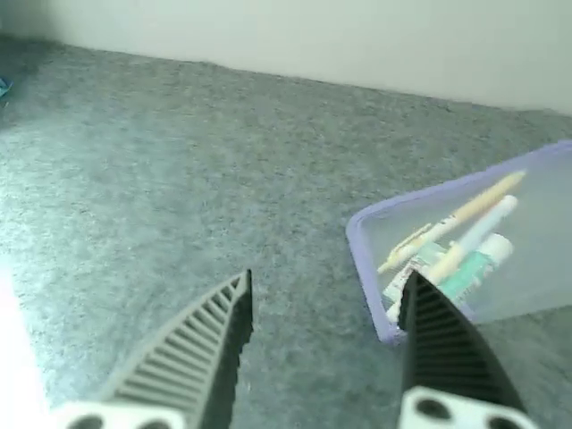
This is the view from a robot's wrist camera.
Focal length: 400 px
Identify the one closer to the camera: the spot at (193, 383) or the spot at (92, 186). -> the spot at (193, 383)
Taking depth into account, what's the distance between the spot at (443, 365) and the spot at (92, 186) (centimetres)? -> ~33.5 centimetres
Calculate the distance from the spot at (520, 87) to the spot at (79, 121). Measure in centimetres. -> ~49.1 centimetres
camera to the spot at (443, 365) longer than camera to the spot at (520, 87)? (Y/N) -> N
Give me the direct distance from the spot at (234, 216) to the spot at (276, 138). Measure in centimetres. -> ~11.3 centimetres
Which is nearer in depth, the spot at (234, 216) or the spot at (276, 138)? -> the spot at (234, 216)
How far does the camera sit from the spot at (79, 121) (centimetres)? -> ~39.9 centimetres
